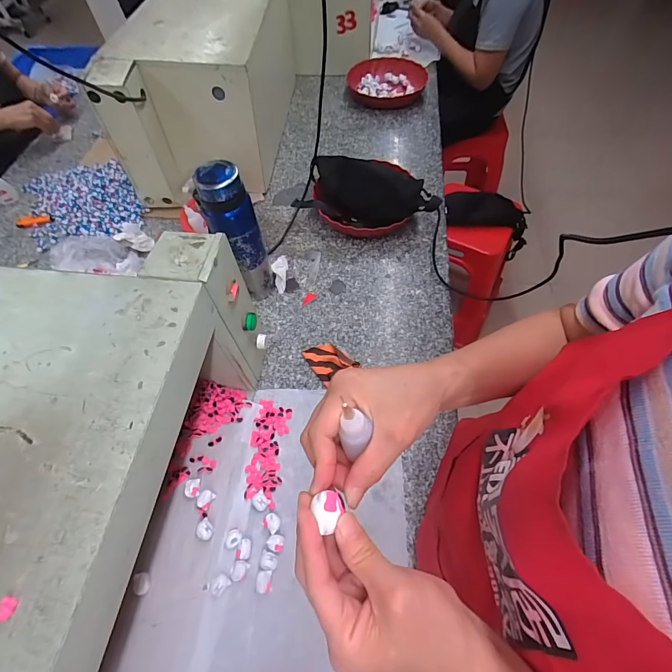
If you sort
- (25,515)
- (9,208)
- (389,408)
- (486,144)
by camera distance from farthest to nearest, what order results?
1. (486,144)
2. (9,208)
3. (25,515)
4. (389,408)

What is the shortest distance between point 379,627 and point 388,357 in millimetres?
501

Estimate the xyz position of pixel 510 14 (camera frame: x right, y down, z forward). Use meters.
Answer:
(0.518, -0.956, 1.089)

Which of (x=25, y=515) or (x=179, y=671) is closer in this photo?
(x=25, y=515)

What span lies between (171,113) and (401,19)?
3.785 feet

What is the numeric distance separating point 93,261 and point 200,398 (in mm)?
424

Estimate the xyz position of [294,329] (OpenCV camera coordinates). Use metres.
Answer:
(-0.082, -0.012, 0.724)

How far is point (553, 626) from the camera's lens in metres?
0.200

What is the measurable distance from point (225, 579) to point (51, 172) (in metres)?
1.120

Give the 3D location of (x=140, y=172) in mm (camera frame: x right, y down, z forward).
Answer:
(-436, -363, 815)

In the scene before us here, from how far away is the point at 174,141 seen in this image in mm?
793

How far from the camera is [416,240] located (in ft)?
2.734

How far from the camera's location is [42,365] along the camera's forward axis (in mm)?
370

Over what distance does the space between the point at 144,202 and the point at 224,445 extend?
63.7 centimetres

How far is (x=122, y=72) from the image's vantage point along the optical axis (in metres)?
0.683

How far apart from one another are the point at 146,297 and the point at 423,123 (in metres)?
1.004

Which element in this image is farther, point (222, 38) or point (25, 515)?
point (222, 38)

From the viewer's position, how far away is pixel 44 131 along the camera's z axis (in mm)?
1051

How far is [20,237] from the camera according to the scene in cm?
88.6

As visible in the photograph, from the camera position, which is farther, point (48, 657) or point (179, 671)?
point (179, 671)

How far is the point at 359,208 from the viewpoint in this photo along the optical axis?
0.817 m

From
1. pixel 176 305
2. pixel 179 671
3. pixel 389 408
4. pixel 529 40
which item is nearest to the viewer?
pixel 389 408

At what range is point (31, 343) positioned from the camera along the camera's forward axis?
15.10 inches
